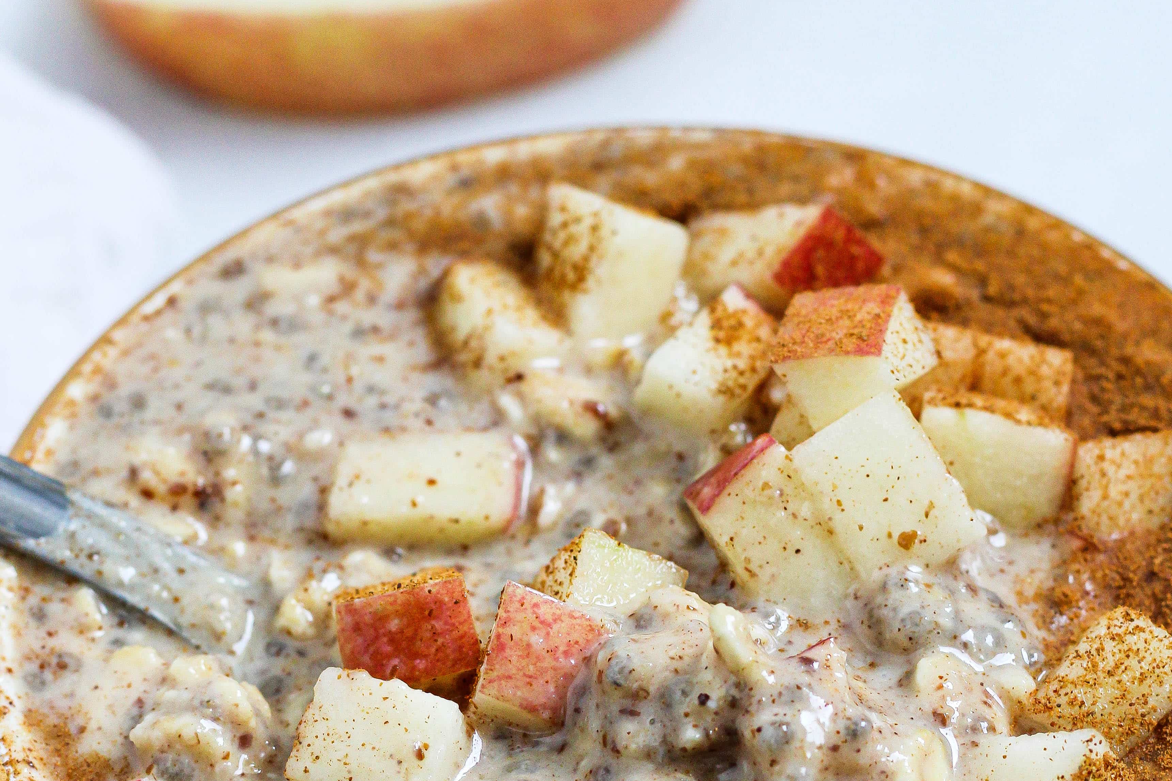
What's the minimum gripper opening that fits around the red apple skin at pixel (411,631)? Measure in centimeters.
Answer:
1.1 cm.
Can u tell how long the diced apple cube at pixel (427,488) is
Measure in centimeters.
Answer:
1.6 cm.
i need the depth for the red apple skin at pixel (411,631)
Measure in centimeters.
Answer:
23.5 cm.
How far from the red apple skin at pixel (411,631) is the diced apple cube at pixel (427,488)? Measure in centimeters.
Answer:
1.8 cm.
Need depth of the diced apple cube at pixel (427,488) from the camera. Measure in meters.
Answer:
0.248 m.
